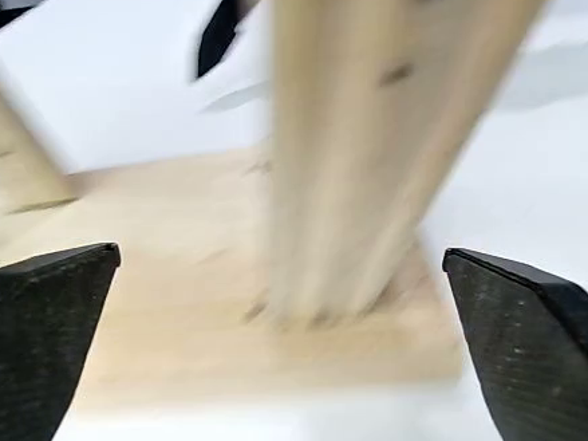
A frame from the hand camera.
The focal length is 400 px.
Q: which one closer to camera, point (x=389, y=350) or point (x=56, y=228)?
A: point (x=389, y=350)
Q: What's the depth of point (x=40, y=426) in this frame?
A: 7 cm
Q: depth from camera for point (x=489, y=322)
A: 8 cm
Q: What's the depth to point (x=506, y=276)?
A: 7 cm
